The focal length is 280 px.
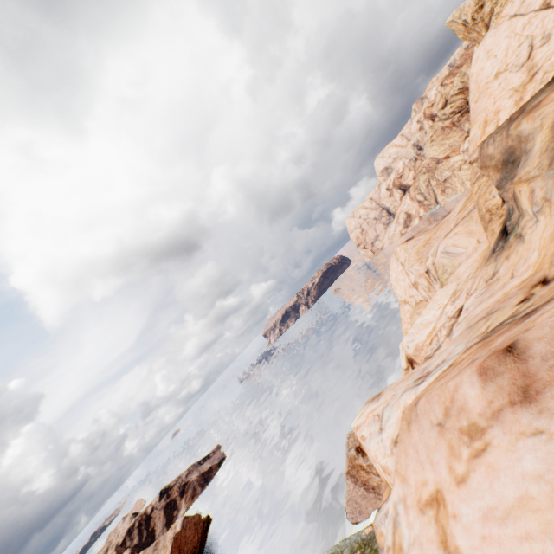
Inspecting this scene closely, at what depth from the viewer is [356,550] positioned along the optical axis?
30000 millimetres

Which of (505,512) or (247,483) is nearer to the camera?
(505,512)

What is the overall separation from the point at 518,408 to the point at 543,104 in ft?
45.8

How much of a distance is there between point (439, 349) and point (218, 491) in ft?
287

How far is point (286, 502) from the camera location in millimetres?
48312

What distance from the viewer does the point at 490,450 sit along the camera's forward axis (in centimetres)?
304

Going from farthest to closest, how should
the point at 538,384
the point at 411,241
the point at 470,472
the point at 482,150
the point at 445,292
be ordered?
the point at 411,241, the point at 445,292, the point at 482,150, the point at 470,472, the point at 538,384

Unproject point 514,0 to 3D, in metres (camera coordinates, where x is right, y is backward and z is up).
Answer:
(16.50, -19.23, 19.20)

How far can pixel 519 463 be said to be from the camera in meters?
2.64

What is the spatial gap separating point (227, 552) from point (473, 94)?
7510 cm

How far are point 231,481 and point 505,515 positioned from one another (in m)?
91.3

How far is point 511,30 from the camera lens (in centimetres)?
1869

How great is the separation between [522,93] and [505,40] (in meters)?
4.84

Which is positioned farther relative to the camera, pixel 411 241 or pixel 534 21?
pixel 411 241

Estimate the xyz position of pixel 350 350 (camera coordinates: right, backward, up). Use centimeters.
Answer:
(2091, -7919, -2091)

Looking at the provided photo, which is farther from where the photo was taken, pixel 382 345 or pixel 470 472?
pixel 382 345

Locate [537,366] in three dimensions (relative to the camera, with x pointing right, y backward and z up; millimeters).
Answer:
(2782, -2963, -958)

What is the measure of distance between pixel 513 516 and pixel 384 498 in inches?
344

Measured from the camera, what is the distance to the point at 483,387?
352 cm

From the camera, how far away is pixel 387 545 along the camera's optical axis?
3.96m

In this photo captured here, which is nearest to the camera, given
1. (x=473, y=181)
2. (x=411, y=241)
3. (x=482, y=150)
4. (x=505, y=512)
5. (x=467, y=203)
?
(x=505, y=512)

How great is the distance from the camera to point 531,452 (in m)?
2.58

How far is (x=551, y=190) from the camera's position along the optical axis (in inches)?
333
